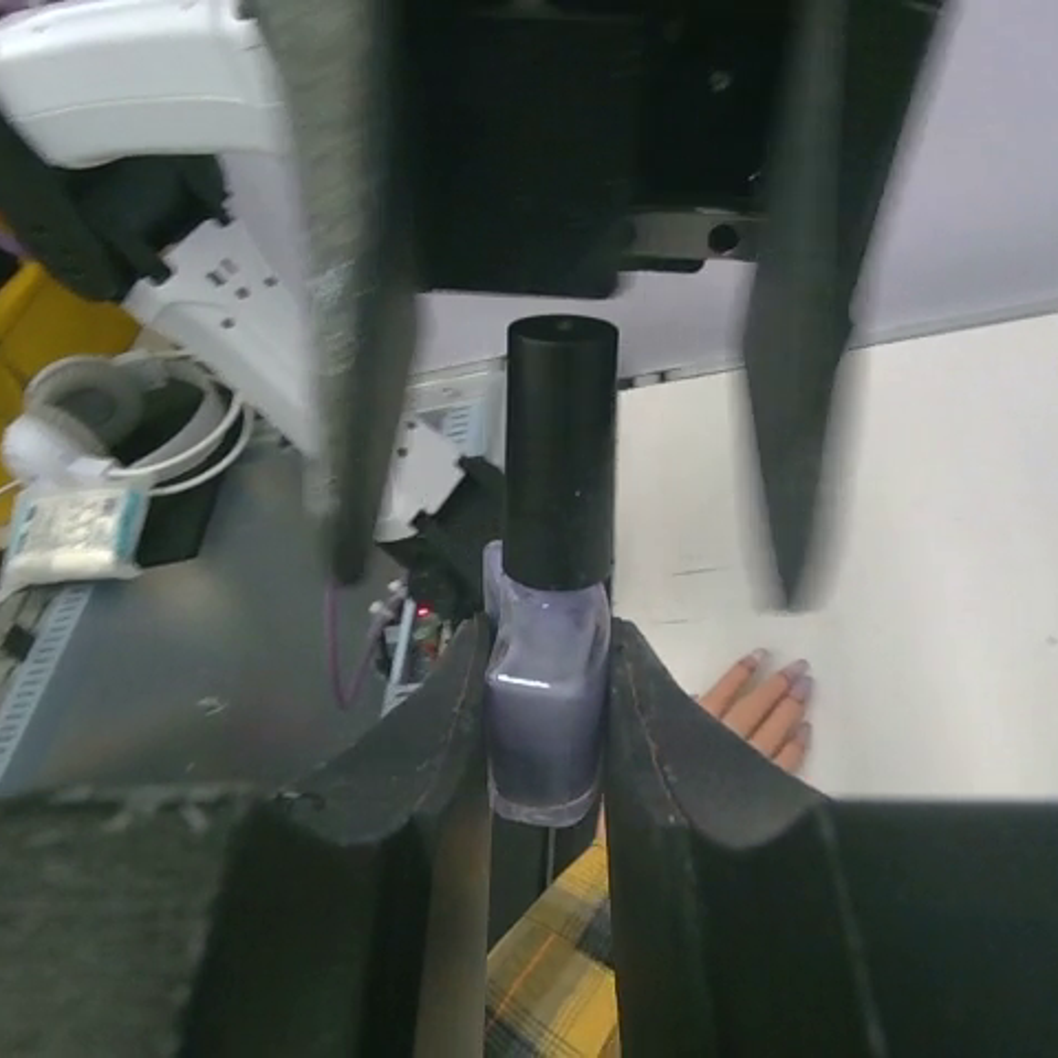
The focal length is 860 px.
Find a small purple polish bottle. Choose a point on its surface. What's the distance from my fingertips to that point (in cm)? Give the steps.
Where the fingertips would meet: pixel (552, 641), depth ≈ 14.9 cm
Small purple polish bottle: pixel (545, 724), depth ≈ 11.6 cm
Ahead = object depth - fingertip depth = 11.6 - 14.9 = -3.3 cm
Right of the fingertips ≈ -0.1 cm
Down from the fingertips ≈ 0.7 cm
Straight-line distance = sqrt(ahead^2 + right^2 + down^2) = sqrt((-3.3)^2 + (-0.1)^2 + 0.7^2) = 3.4 cm
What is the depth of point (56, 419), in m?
0.79
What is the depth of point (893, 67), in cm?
11.2
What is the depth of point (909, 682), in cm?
52.1
